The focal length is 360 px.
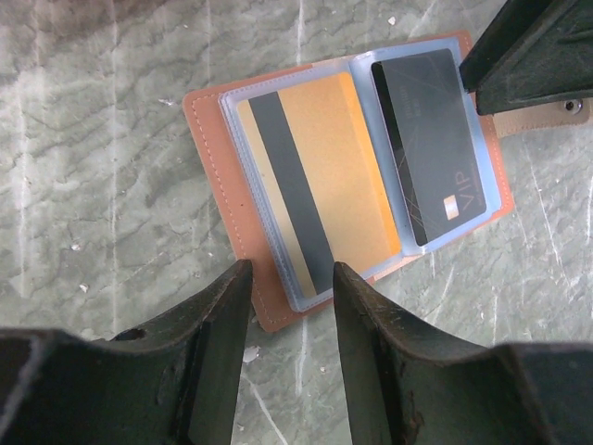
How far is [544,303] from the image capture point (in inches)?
9.25

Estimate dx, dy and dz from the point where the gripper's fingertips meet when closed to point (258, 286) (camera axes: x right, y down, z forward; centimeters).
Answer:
(-1.7, 0.7, 0.5)

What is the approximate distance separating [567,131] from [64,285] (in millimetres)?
293

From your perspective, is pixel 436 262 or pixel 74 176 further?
pixel 436 262

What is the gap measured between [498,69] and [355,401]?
0.14m

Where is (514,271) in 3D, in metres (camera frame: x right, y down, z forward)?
(0.135, 0.029, 0.222)

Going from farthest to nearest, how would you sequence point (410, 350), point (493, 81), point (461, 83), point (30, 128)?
point (461, 83) > point (493, 81) > point (30, 128) > point (410, 350)

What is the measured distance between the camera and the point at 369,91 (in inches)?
6.31

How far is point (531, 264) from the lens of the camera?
22.8 cm

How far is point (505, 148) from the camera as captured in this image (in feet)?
0.70

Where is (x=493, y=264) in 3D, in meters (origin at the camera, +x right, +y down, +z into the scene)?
(0.118, 0.024, 0.215)

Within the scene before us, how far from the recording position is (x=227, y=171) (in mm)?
147

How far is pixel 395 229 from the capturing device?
170 mm

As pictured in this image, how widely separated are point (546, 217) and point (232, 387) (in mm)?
226

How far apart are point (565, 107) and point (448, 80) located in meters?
0.05

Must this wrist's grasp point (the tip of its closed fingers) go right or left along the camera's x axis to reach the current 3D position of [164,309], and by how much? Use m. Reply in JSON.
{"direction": "left", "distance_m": 0.054}

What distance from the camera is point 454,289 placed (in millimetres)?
203

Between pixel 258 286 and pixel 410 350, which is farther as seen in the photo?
pixel 258 286

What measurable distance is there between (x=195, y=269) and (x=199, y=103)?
0.217 ft

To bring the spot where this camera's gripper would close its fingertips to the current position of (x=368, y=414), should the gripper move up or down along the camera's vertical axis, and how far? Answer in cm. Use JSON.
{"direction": "down", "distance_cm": 2.2}

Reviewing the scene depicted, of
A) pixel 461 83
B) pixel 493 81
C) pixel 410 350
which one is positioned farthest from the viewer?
pixel 461 83

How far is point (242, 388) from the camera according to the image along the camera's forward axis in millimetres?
159

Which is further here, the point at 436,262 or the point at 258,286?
the point at 436,262

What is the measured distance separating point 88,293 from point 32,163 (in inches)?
1.95

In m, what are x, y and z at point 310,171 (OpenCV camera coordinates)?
(0.006, -0.022, 0.153)

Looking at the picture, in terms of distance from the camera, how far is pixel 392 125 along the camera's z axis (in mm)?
161

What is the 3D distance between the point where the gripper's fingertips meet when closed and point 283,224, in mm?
20
